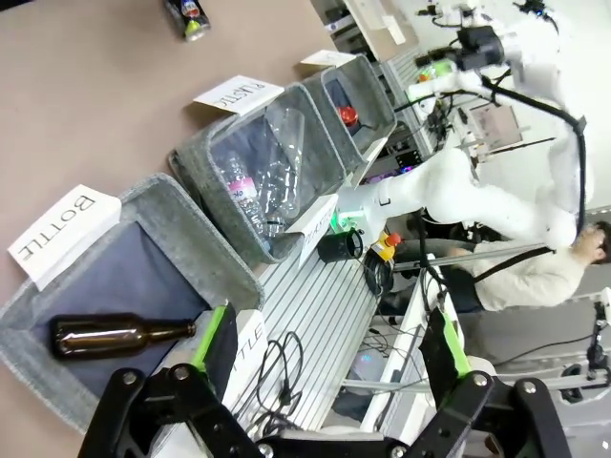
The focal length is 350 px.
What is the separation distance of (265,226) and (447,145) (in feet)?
5.726

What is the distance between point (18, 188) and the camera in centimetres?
31.6

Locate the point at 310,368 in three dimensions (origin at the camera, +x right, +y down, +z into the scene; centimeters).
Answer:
(1.4, 34.9, 85.2)

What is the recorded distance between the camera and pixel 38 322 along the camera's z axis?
309mm

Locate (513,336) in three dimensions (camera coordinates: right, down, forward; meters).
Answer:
(1.744, 0.859, 2.464)

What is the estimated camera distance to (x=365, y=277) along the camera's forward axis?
3.711 feet

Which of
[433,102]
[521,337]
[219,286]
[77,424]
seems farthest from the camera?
[521,337]

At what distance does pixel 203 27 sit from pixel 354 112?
44.9 centimetres

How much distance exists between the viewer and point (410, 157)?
227.9 centimetres

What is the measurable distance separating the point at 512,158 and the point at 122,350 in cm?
315.8

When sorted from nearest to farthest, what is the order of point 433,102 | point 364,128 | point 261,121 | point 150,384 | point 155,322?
point 150,384
point 155,322
point 261,121
point 364,128
point 433,102

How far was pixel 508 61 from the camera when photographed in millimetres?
576

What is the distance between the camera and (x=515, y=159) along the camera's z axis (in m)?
2.625

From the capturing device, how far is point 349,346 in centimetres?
100.4

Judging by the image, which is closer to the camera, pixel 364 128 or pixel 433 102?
pixel 364 128

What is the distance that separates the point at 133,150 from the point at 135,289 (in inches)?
7.77

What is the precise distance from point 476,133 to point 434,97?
680 millimetres

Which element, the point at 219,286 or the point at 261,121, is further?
the point at 261,121

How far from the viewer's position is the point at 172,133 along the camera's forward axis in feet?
1.646

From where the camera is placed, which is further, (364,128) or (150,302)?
(364,128)

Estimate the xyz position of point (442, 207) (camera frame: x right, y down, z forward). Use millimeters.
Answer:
(343, -67, 820)

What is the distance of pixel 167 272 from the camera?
461 mm

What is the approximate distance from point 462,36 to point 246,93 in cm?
44.1
